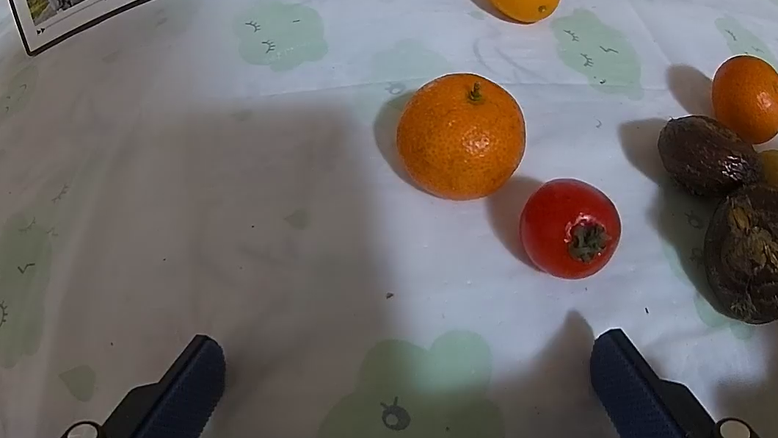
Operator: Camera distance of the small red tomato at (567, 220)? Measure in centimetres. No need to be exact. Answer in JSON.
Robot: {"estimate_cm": 11}
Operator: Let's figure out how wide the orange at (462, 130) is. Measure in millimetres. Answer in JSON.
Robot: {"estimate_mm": 37}
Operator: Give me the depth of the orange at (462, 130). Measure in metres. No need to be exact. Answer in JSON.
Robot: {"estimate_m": 0.12}
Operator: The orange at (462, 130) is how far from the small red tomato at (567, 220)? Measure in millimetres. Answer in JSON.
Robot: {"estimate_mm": 38}
